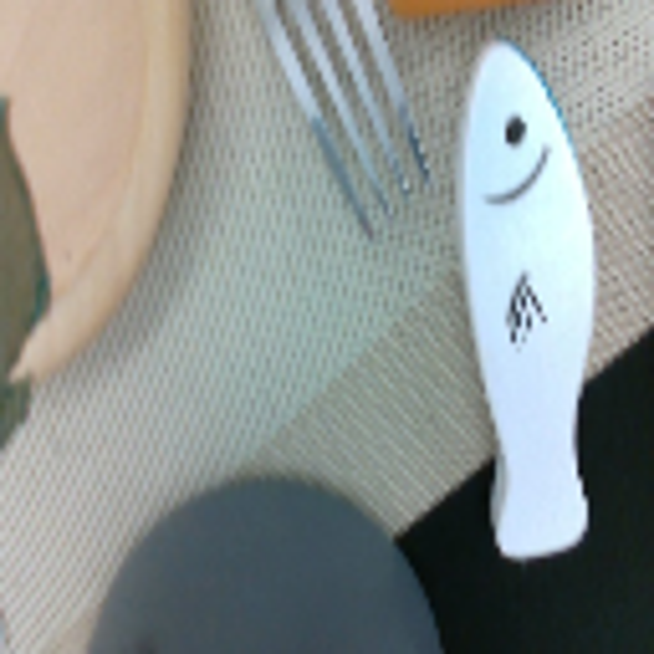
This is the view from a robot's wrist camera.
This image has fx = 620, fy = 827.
**Question:** Need depth of the spot at pixel (390, 74) from the camera.
**Answer:** Looks like 14.9 centimetres.

**Question:** For this image, determine the depth of the fish @ (523, 283).
**Answer:** It's 16.1 centimetres away.

**Question:** What's the range from the camera to the spot at pixel (349, 365)?
**Answer:** Maybe 17.5 centimetres.

**Question:** Tell me the distance from the viewpoint to the spot at pixel (477, 258).
**Answer:** 15.9 centimetres, roughly.

**Question:** How far away from the viewer does the spot at pixel (569, 421) sit?
**Answer:** Depth: 17.5 centimetres.

**Question:** Tell me the distance from the camera to the spot at pixel (646, 360).
**Answer:** Roughly 18.0 centimetres.

**Question:** How far back from the lens is the spot at pixel (610, 252)?
**Answer:** Somewhere near 17.4 centimetres.

**Question:** What depth does the camera see the spot at pixel (176, 288) at?
**Answer:** Looks like 17.0 centimetres.

